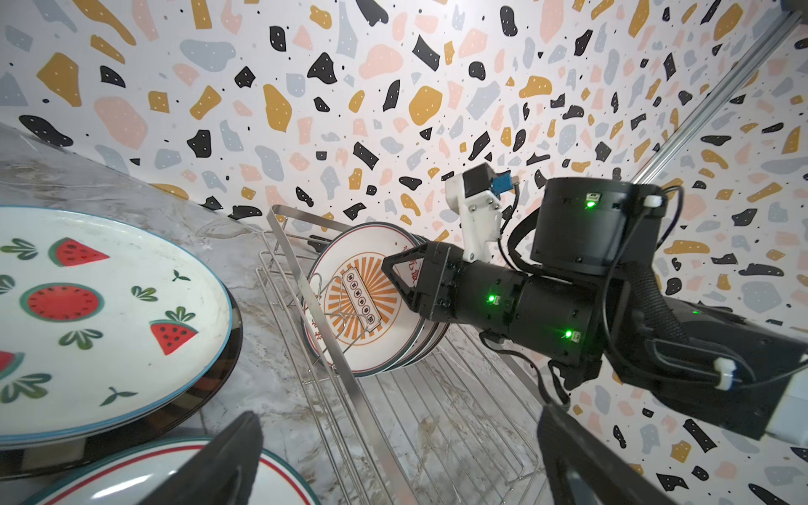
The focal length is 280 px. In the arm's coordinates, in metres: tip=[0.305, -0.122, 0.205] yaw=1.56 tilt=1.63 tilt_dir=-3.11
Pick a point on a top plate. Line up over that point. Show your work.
Top plate: at (116, 307)
Spot straight below the gripper: below the picture
Gap right in the picture ≈ -0.177 m
Gap up in the picture ≈ 0.141 m
Picture right, in the arm's axes = (cos(yaw), sin(yaw)) = (cos(1.56), sin(1.56)) = (0.011, 1.000)
Picture up, in the arm's axes = (-sin(yaw), cos(yaw)) = (-1.000, 0.011)
Move = gap right · picture right + gap up · picture up = -0.177 · (0.011, 1.000) + 0.141 · (-1.000, 0.011) = (-0.143, -0.175) m
Goal = tip + move = (0.305, -0.122) + (-0.143, -0.175) = (0.162, -0.297) m
Distance to move = √((-0.143)² + (-0.175)²) = 0.226 m
Lined up to begin with (within 0.02 m)? 0.226 ≥ 0.02, so no
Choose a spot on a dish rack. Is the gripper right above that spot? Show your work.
Dish rack: at (427, 430)
Spot straight below the gripper: below the picture
Gap right in the picture ≈ 0.174 m
Gap up in the picture ≈ 0.207 m
Picture right, in the arm's axes = (cos(yaw), sin(yaw)) = (cos(1.56), sin(1.56)) = (0.011, 1.000)
Picture up, in the arm's axes = (-sin(yaw), cos(yaw)) = (-1.000, 0.011)
Move = gap right · picture right + gap up · picture up = 0.174 · (0.011, 1.000) + 0.207 · (-1.000, 0.011) = (-0.205, 0.176) m
Goal = tip + move = (0.305, -0.122) + (-0.205, 0.176) = (0.100, 0.054) m
Distance to move = √((-0.205)² + 0.176²) = 0.270 m
Lined up (within 0.02 m)? 0.270 ≥ 0.02, so no
